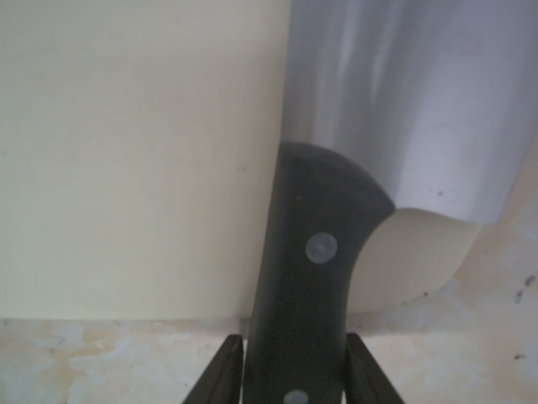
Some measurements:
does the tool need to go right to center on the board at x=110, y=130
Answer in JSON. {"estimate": false}
